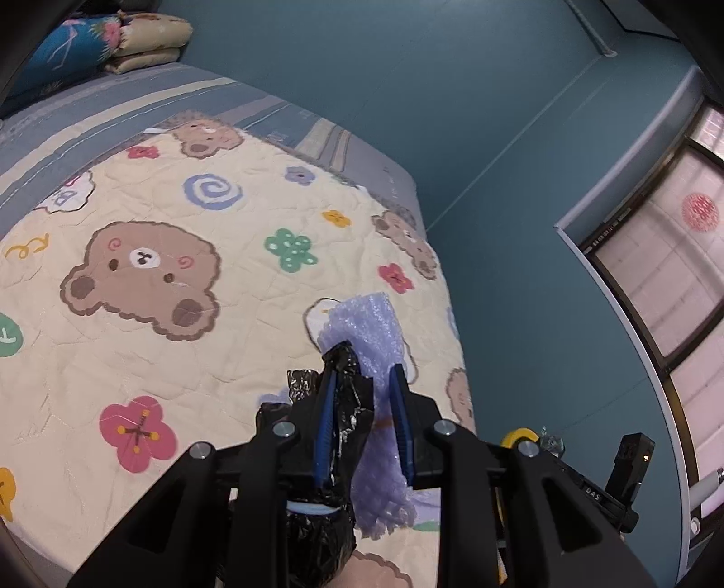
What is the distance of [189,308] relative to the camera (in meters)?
0.29

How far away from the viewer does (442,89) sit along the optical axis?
3.774 feet

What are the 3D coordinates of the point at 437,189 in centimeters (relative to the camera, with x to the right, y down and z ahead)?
(48.6, -74.8, 161.7)

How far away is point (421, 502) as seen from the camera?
294 millimetres

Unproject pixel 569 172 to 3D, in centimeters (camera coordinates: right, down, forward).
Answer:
(91.3, -59.2, 85.4)

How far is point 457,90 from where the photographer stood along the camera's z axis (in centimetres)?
113.9

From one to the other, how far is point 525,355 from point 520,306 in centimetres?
19.7

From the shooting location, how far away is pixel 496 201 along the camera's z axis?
4.184 ft

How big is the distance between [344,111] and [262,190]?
1.20 metres

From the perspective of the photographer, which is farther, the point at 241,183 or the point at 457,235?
the point at 457,235

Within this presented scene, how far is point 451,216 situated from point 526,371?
1.16m

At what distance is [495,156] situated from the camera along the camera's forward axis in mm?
1399

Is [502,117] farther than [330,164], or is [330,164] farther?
[502,117]

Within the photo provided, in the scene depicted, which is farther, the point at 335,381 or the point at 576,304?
the point at 576,304

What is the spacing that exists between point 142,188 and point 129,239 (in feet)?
0.41

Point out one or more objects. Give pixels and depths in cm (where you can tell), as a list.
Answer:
- window [670, 253]
- crumpled black foil wrapper [344, 407]: 10.1 cm
- purple foam net [378, 344]

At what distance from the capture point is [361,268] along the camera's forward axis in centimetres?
52.7

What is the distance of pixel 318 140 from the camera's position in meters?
1.01
